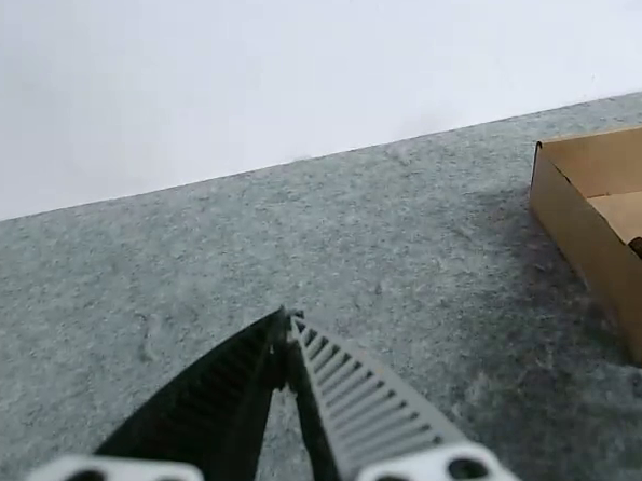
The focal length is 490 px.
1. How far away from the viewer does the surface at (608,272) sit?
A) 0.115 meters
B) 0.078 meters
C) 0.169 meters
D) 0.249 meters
D)
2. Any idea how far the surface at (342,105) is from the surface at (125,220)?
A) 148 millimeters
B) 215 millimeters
B)
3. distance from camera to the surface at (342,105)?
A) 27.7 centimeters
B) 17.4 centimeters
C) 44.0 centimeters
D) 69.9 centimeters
C)
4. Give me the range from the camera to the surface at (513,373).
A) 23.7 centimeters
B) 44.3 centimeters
A)
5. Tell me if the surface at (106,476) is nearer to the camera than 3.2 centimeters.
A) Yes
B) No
B)
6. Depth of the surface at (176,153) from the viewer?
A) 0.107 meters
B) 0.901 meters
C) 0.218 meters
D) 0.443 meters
D)
